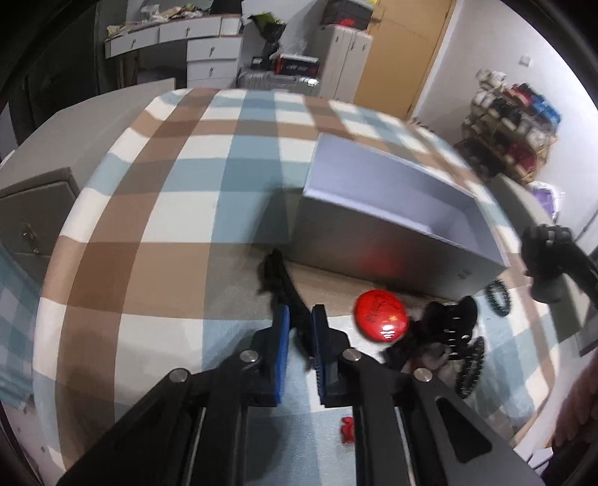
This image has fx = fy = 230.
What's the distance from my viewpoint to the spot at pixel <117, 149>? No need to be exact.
20 centimetres
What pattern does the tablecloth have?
A checked plaid pattern
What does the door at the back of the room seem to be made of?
The door seems to be made of wood.
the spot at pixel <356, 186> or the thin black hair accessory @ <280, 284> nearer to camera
the thin black hair accessory @ <280, 284>
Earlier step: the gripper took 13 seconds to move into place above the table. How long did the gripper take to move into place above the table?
It took 13 seconds to move into place.
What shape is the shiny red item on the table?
The shiny red item is round.
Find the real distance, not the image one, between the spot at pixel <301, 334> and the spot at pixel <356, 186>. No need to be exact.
15 centimetres
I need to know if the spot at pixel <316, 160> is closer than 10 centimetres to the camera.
no
